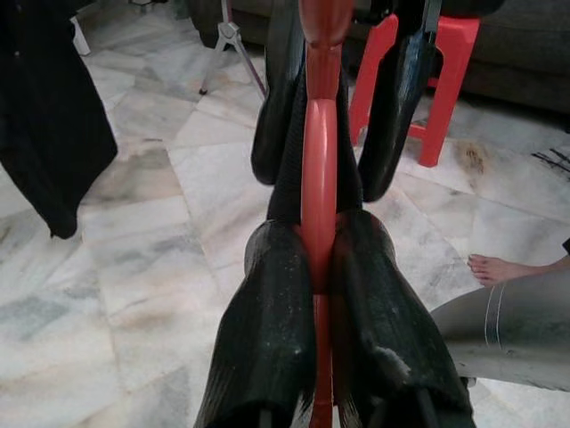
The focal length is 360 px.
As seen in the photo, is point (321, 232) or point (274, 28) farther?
point (274, 28)

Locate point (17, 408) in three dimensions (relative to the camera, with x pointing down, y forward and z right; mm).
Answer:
(396, 726, -554)

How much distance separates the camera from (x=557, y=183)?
113.1cm

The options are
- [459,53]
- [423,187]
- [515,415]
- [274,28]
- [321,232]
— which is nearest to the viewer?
[321,232]

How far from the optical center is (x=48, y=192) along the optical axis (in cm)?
87.0

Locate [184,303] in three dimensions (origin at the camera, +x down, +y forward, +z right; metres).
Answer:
(0.218, 0.872, -0.254)

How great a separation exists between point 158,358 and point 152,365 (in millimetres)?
17

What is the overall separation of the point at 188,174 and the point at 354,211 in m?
1.105

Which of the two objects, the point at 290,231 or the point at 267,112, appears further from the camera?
the point at 267,112

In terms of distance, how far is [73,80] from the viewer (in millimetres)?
905

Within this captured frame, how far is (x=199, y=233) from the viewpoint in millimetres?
1000

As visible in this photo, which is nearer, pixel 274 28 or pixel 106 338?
pixel 274 28

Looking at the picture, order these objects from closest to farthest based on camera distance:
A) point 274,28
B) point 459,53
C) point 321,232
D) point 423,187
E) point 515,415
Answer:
point 321,232 → point 274,28 → point 515,415 → point 459,53 → point 423,187

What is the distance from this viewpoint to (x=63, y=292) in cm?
88.2

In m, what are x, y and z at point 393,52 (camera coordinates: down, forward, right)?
(-0.061, 0.133, 0.039)

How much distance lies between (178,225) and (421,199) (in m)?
0.728

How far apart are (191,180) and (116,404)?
0.634 metres

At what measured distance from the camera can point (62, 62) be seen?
86.1cm

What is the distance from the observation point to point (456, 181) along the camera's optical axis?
3.740 feet

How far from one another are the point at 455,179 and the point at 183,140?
36.15 inches

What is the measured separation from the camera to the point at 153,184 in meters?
1.107

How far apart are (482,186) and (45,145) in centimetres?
123.5

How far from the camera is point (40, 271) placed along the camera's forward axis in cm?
91.8
